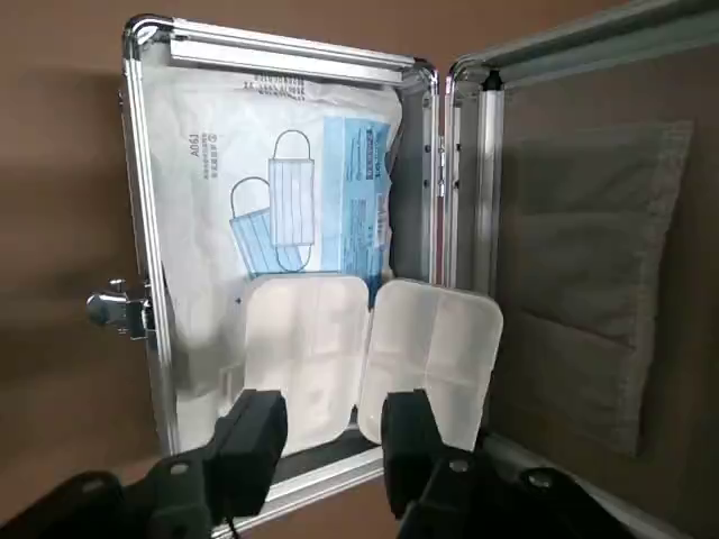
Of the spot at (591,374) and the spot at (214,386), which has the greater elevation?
spot at (591,374)

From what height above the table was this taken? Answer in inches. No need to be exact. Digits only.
13

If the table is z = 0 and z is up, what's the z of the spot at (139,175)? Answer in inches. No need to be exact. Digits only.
5

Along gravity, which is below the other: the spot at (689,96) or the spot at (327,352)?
spot at (327,352)

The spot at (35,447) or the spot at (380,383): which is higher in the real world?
spot at (380,383)

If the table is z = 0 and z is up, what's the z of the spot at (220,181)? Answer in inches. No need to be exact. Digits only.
4

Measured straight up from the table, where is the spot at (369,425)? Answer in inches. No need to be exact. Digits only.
4

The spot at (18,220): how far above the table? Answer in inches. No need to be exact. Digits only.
0

